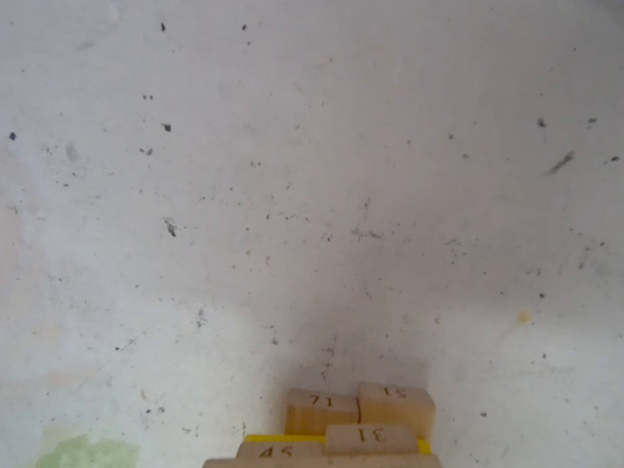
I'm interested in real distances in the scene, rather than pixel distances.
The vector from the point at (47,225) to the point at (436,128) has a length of 5.3 in.
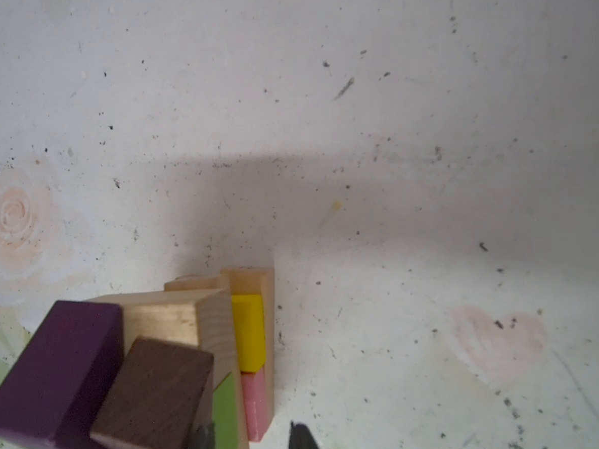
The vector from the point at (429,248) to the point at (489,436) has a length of 3.1 in.
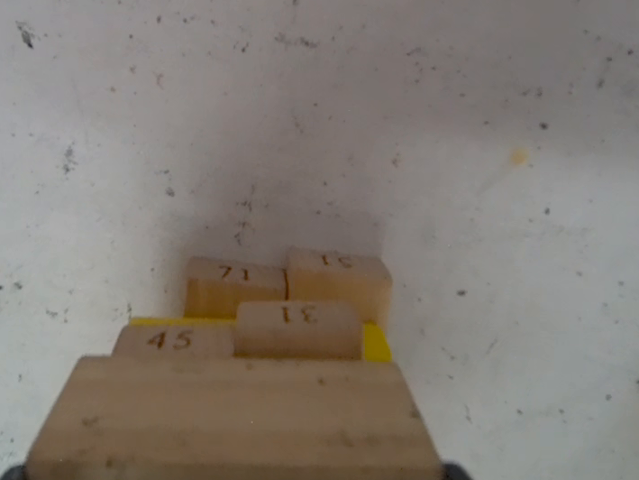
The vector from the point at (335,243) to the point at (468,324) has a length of 1.6 in.
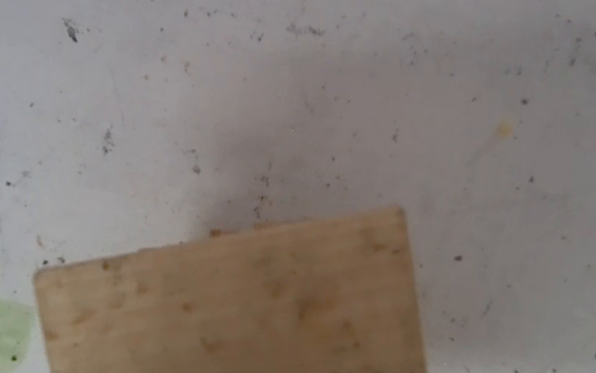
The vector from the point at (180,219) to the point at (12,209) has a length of 2.0 in.
